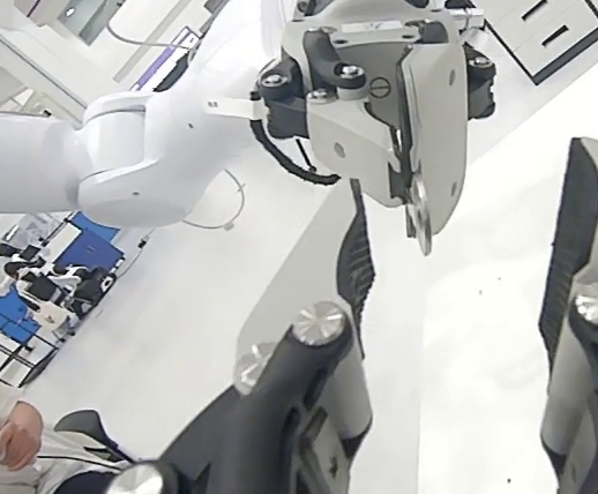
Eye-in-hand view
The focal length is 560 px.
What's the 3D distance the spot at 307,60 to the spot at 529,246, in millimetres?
287
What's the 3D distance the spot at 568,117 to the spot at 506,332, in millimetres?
233
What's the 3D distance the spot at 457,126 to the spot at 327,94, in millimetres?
49
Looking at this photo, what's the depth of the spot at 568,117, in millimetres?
477
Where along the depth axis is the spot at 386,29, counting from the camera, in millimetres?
203
